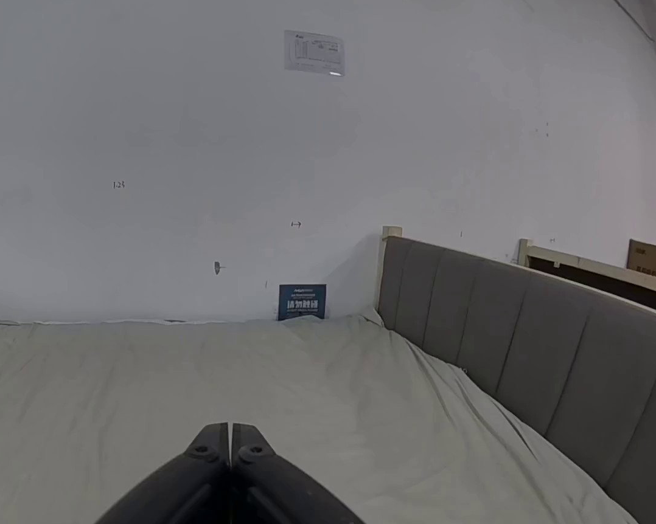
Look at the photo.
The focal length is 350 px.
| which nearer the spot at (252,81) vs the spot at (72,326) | the spot at (72,326) |
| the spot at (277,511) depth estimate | 0.062m |
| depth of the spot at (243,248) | 1.152m |
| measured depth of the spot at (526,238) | 1.603m |
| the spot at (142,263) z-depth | 1.037m |
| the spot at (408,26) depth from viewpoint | 1.231m |
